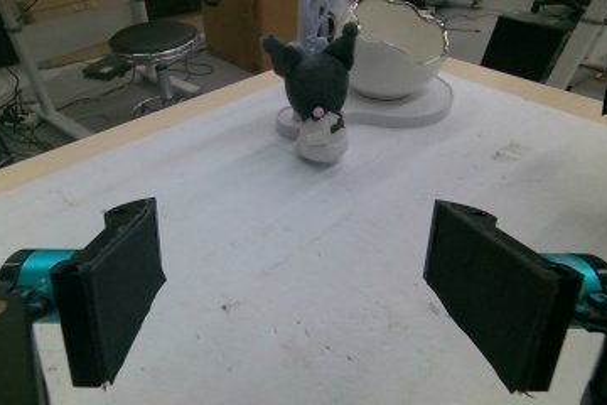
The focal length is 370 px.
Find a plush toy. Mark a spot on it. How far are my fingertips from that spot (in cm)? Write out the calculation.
Where the fingertips would meet: pixel (289, 226), depth ≈ 11.4 cm
Plush toy: pixel (314, 71), depth ≈ 33.4 cm
Forward = object depth - fingertip depth = 33.4 - 11.4 = 22.0 cm
Right of the fingertips ≈ 4.2 cm
Down from the fingertips ≈ -12.7 cm
Straight-line distance = sqrt(forward^2 + right^2 + down^2) = sqrt(22.0^2 + 4.2^2 + (-12.7)^2) = 25.7 cm
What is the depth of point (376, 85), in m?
0.428
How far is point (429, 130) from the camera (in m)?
0.428
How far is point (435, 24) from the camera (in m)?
0.445
